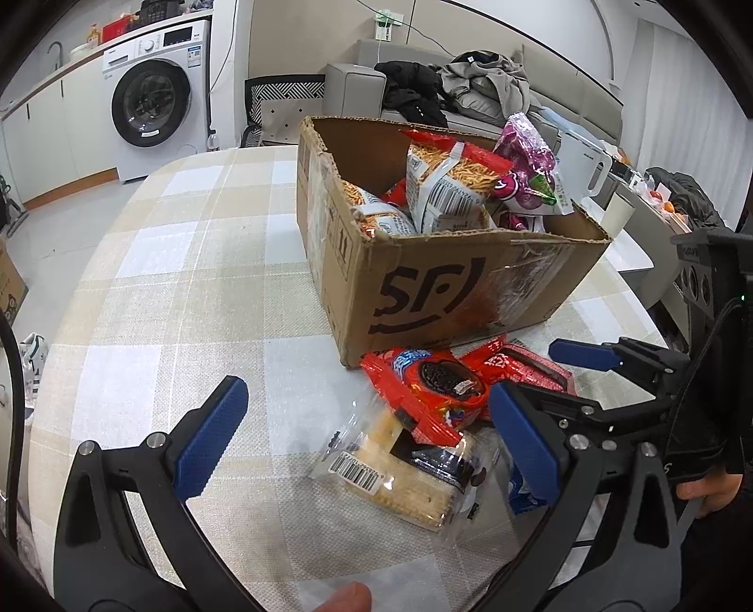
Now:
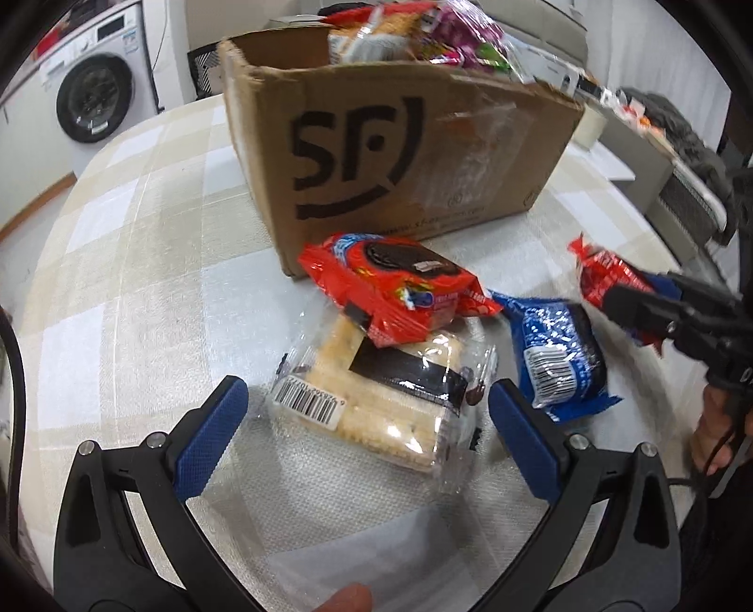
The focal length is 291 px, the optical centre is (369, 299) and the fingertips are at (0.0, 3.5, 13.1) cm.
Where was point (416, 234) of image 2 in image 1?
[452, 343]
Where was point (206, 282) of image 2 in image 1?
[267, 354]
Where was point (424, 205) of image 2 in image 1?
[463, 325]
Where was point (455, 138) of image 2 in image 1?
[501, 280]
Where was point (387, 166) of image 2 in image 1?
[445, 302]
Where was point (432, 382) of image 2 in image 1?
[448, 467]
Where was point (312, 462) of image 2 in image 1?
[346, 515]
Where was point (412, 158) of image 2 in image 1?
[465, 297]
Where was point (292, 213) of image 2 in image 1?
[365, 330]
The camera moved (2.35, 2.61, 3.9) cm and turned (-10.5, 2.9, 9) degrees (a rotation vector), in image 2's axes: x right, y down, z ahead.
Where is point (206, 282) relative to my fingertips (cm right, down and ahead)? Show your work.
In image 1: (267, 354)
Lens distortion: too large to triangulate
Depth ≈ 16.5 cm
Right of the camera ≈ -10.4 cm
Down from the camera ≈ -1.1 cm
From the fingertips = (right, down, depth) - fingertips = (-10.4, -1.1, 16.5) - (0.0, 3.5, 13.1) = (-10.4, -4.6, 3.4) cm
Between the fingers? no
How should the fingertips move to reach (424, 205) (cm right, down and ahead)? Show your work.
In image 1: (463, 325)
Lens distortion: too large to triangulate
Depth ≈ 15.6 cm
Right of the camera ≈ 3.1 cm
Down from the camera ≈ -5.2 cm
From the fingertips = (right, down, depth) - fingertips = (3.1, -5.2, 15.6) - (0.0, 3.5, 13.1) = (3.1, -8.7, 2.5) cm
Between the fingers? no
